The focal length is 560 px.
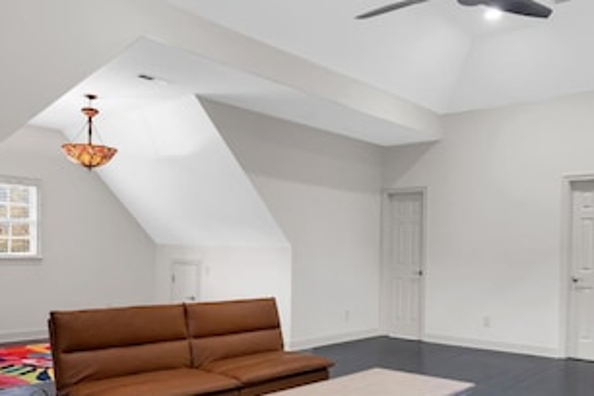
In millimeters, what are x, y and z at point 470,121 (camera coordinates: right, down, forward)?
(2242, -958, 7231)

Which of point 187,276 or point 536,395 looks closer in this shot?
point 536,395

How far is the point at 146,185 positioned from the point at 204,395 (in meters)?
4.86

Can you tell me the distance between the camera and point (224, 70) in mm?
5097

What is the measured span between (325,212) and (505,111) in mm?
2547

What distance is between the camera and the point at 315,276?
7034 mm

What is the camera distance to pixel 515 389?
4.74m

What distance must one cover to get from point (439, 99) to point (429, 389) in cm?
486

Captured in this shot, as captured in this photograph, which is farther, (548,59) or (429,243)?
(429,243)

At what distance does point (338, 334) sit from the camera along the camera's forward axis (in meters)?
7.26

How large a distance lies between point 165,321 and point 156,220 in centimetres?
473

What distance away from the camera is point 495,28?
6.17 meters

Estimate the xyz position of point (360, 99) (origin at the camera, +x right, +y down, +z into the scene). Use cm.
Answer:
(70, -103, 622)

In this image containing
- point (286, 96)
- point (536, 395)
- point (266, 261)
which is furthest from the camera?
point (266, 261)

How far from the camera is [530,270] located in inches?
255

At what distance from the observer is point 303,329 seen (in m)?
6.81

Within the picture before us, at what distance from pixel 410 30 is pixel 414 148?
2200 mm

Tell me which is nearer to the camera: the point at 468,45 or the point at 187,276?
the point at 468,45

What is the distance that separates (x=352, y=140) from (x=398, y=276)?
6.54ft

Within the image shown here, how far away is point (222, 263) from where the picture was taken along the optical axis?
25.3ft

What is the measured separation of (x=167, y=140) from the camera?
6759 millimetres

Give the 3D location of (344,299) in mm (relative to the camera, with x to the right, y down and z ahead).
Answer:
(646, 1376, 7389)

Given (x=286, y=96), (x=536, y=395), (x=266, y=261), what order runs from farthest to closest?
1. (x=266, y=261)
2. (x=286, y=96)
3. (x=536, y=395)
